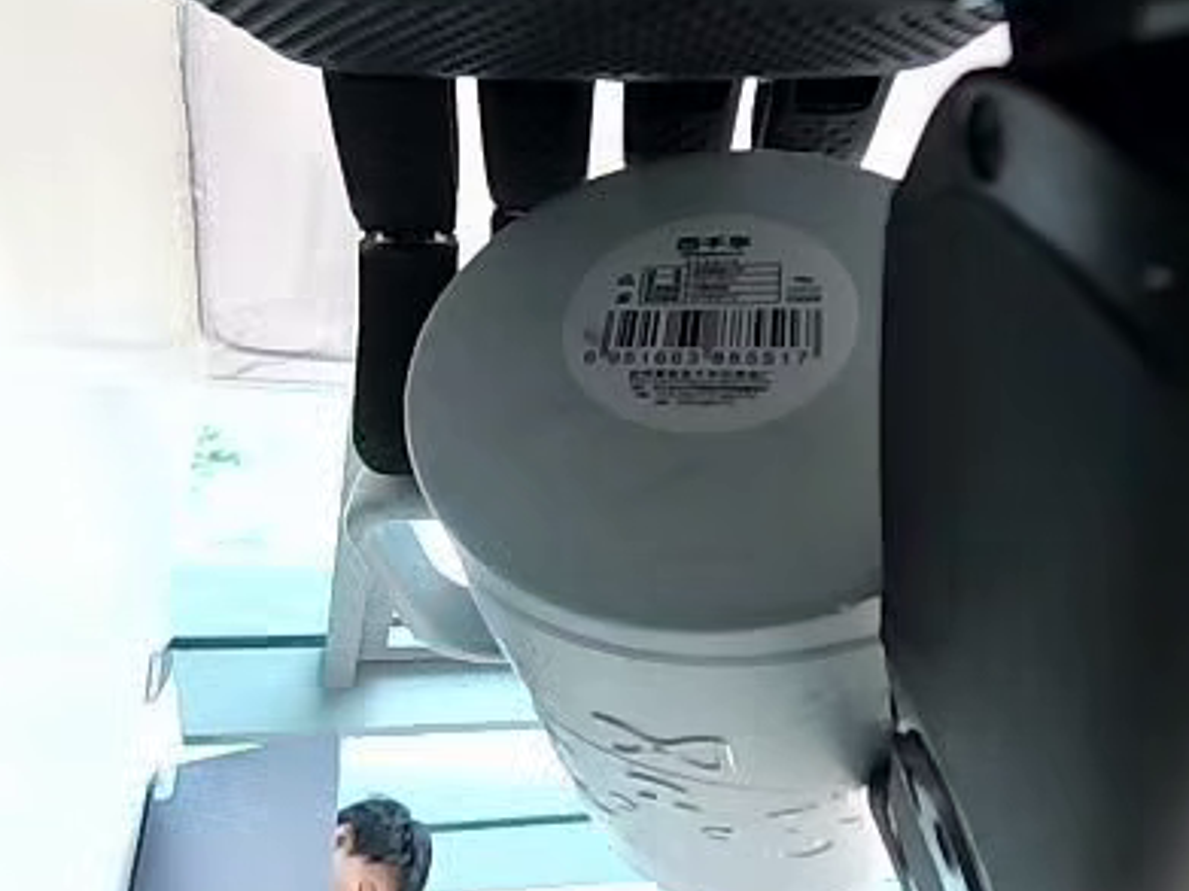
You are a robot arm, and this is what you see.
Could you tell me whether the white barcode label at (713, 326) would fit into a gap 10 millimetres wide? no
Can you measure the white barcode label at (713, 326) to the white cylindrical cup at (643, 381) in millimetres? 9
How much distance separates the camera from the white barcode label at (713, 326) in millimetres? 92
